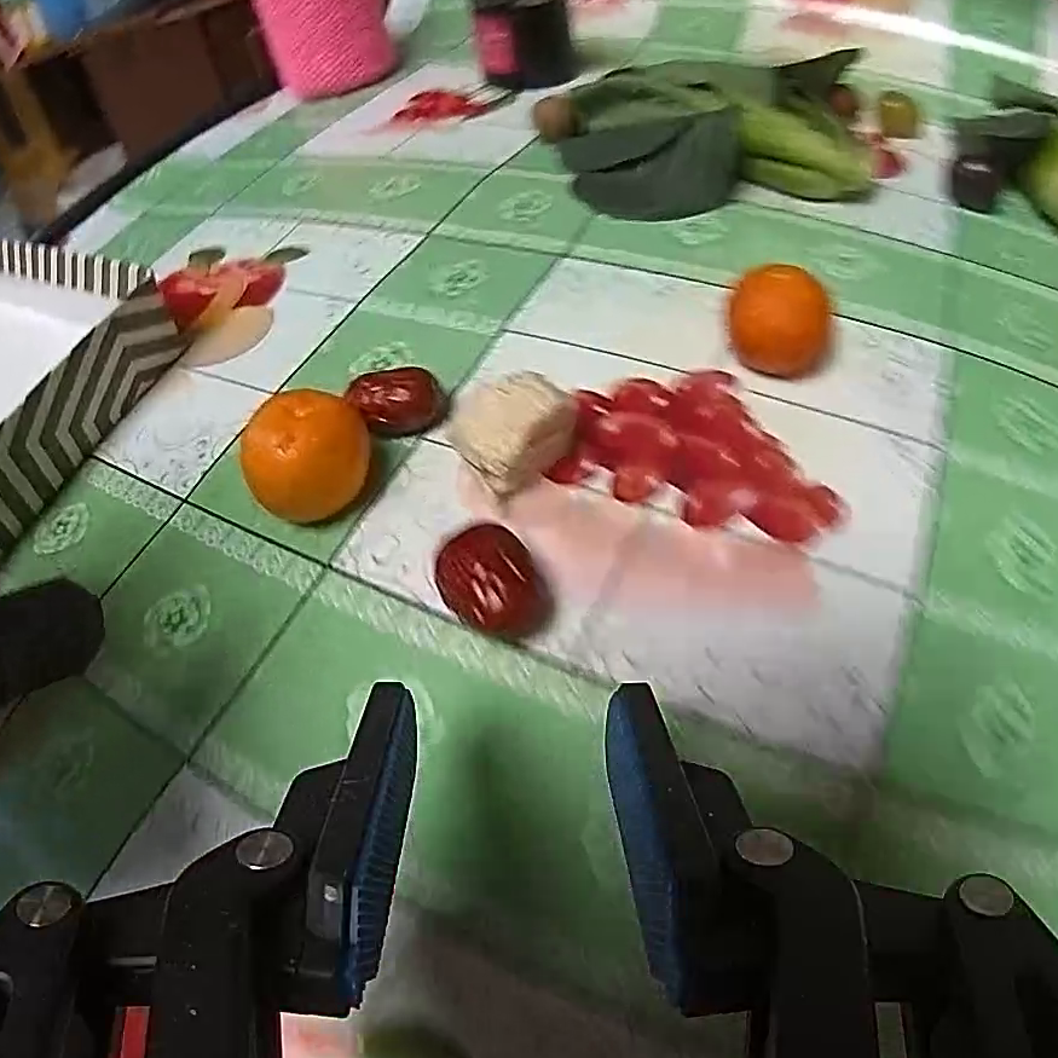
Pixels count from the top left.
Going by the image alone, is the red date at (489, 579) on the right or the left of the orange at (307, 443)?
right

Check this for me: is the red date wider than 0.01 m? Answer yes or no.
yes

Quick one: the orange at (307, 443) wider than 0.02 m? Answer yes or no.
yes

